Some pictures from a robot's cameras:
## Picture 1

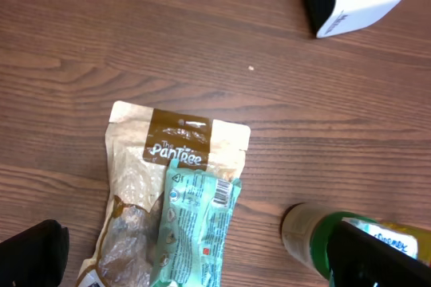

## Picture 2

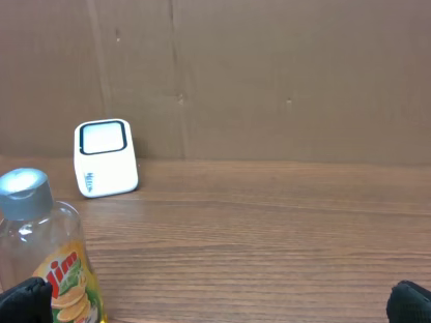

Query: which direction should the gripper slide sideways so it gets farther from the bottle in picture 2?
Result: right
